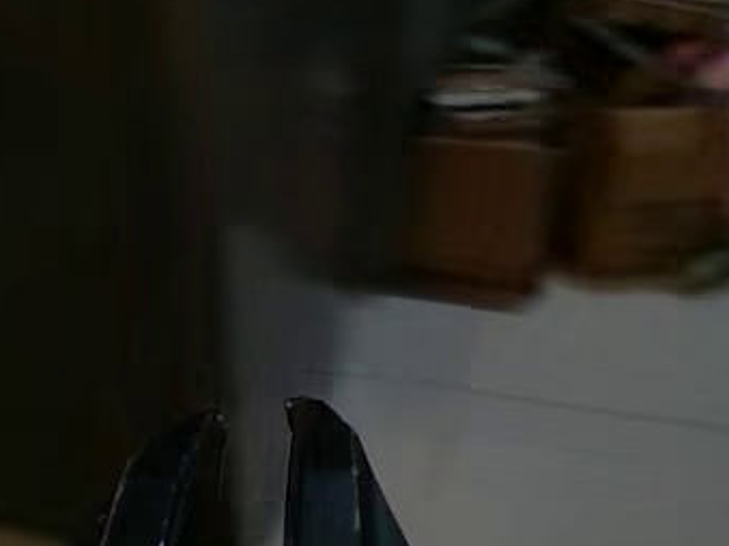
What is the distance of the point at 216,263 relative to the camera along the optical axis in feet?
2.726

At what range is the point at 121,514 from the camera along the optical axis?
0.082m

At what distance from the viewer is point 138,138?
80.1 centimetres

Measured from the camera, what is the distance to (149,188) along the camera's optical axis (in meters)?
0.814

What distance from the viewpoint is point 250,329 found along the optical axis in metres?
0.924

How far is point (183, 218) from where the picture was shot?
32.22 inches

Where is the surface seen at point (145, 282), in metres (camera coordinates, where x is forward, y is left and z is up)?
(0.853, 0.217, -0.010)

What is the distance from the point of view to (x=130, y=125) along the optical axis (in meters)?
0.798

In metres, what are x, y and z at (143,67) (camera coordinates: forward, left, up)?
(0.780, 0.198, 0.183)

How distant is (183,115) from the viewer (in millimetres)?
786

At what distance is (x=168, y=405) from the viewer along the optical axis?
91.2 cm

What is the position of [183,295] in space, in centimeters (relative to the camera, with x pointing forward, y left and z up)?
(85.0, 17.8, -2.2)
